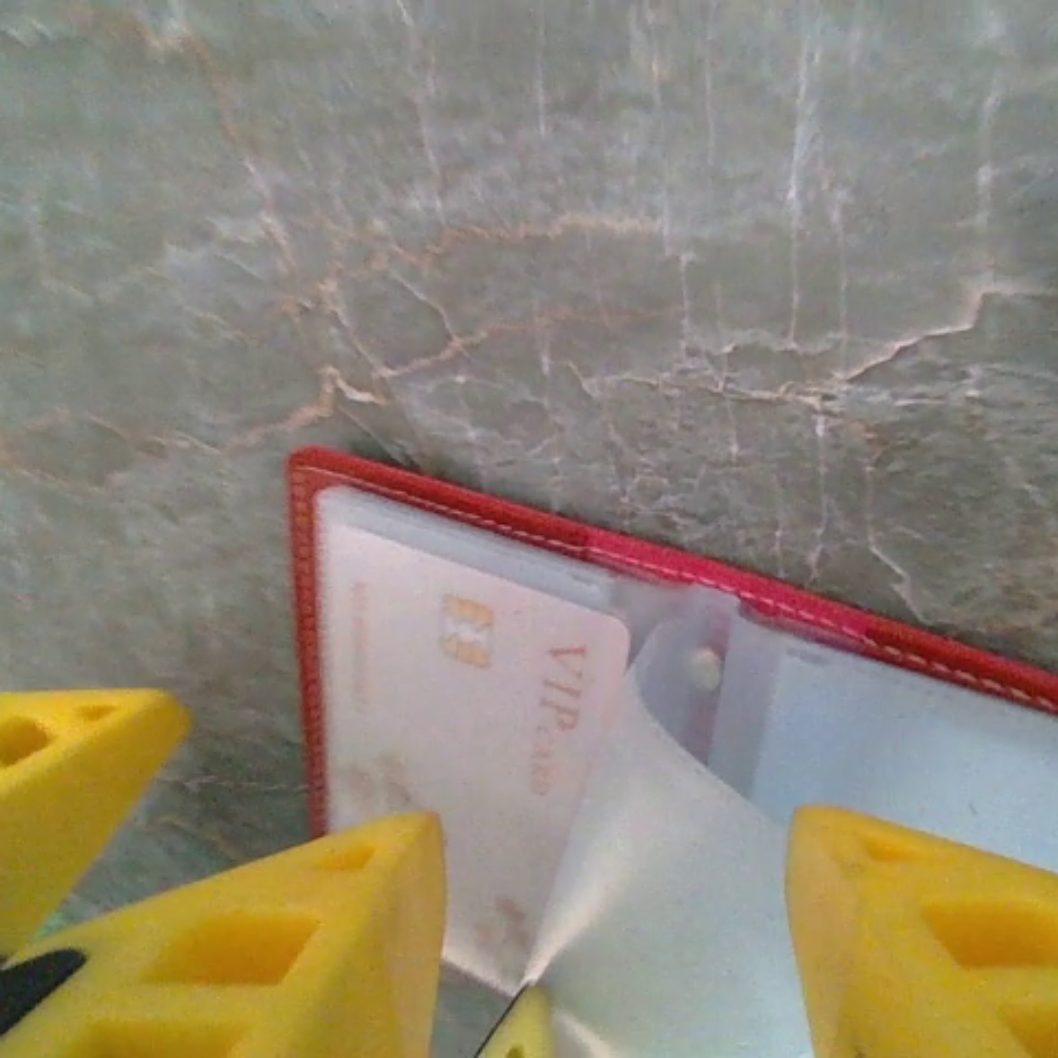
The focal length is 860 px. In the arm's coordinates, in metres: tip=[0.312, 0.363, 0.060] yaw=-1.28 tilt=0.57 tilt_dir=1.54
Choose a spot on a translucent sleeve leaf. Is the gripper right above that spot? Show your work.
Translucent sleeve leaf: pixel (688, 882)
Going straight down, the gripper lands at: (737, 714)
Gap right in the picture ≈ -0.006 m
Gap up in the picture ≈ -0.031 m
Picture right, in the arm's axes = (cos(yaw), sin(yaw)) = (cos(-1.28), sin(-1.28)) = (0.287, -0.958)
Picture up, in the arm's axes = (-sin(yaw), cos(yaw)) = (0.958, 0.287)
Move = gap right × picture right + gap up × picture up = -0.006 × (0.287, -0.958) + (-0.031) × (0.958, 0.287) = (-0.031, -0.003) m
Target = tip + move = (0.312, 0.363) + (-0.031, -0.003) = (0.281, 0.360) m
Distance to move = √((-0.031)² + (-0.003)²) = 0.031 m
Lined up (within 0.02 m)? 0.031 ≥ 0.02, so no
